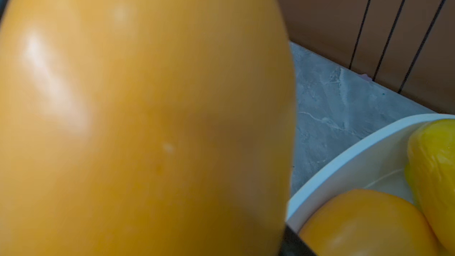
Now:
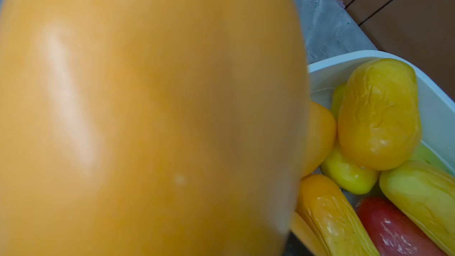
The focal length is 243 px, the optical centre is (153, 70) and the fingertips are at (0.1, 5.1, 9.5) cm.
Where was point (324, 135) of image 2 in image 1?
[414, 236]
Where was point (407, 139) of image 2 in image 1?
out of view
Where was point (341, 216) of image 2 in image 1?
out of view
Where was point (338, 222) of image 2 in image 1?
out of view
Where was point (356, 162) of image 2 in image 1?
out of view
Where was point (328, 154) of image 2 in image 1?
out of view
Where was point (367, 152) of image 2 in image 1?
out of view
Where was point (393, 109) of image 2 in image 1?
out of view
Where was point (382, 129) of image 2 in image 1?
out of view
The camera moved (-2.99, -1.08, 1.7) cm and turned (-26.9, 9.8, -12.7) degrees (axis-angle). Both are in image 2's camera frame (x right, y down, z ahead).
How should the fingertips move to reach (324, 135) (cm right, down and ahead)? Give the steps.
Same point in image 1: (414, 236)
Lens distortion: small, but non-square pixels can throw off triangulation
Depth ≈ 25.5 cm
Right of the camera ≈ 18.0 cm
Down from the camera ≈ 6.3 cm
Offset = (right, down, depth) - fingertips = (18.0, 6.3, 25.5) - (0.1, 5.1, 9.5) = (17.9, 1.2, 16.0) cm
Between the fingers? no
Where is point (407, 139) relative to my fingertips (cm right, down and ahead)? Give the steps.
Same point in image 1: out of view, so can't triangulate
Depth ≈ 21.9 cm
Right of the camera ≈ 23.1 cm
Down from the camera ≈ 5.8 cm
Offset = (right, down, depth) - fingertips = (23.1, 5.8, 21.9) - (0.1, 5.1, 9.5) = (23.0, 0.7, 12.4) cm
Between the fingers? no
